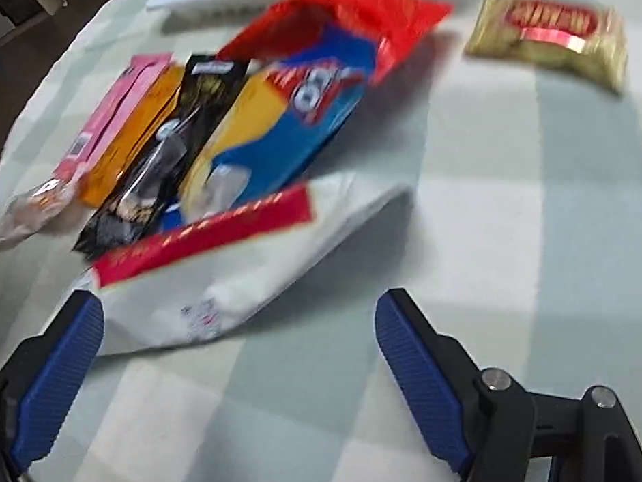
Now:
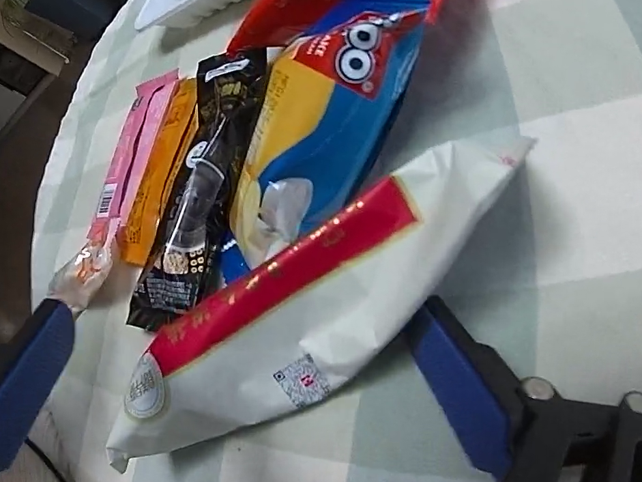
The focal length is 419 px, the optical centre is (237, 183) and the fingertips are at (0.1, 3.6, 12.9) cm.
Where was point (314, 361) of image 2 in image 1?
[215, 305]
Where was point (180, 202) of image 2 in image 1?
[144, 163]
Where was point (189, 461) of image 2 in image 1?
[96, 372]
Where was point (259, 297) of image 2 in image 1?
[185, 246]
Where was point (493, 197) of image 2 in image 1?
[362, 218]
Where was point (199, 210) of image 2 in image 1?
[158, 173]
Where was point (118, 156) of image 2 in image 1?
[99, 112]
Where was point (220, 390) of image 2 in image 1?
[137, 312]
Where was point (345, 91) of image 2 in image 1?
[292, 116]
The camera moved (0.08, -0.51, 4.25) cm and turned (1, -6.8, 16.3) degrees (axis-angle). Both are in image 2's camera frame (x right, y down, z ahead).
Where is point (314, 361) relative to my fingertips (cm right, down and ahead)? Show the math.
In image 1: (215, 305)
Lens distortion: too large to triangulate
Depth ≈ 11.2 cm
Right of the camera ≈ 2.2 cm
Down from the camera ≈ 5.1 cm
Offset = (right, down, depth) - fingertips = (2.2, 5.1, 11.2) - (0.1, 3.6, 12.9) = (2.1, 1.5, -1.7) cm
Is that point where the fingertips would close? maybe
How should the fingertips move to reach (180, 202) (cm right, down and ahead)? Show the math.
In image 1: (144, 163)
Lens distortion: too large to triangulate
Depth ≈ 19.2 cm
Right of the camera = (x - centre x) * depth / focal length = (180 - 237) * 19.2 / 419 = -2.6 cm
Down from the camera = (y - centre y) * depth / focal length = (202 - 183) * 19.2 / 419 = 0.9 cm
Offset = (right, down, depth) - fingertips = (-2.6, 0.9, 19.2) - (0.1, 3.6, 12.9) = (-2.7, -2.7, 6.3) cm
Is that point where the fingertips would close? no
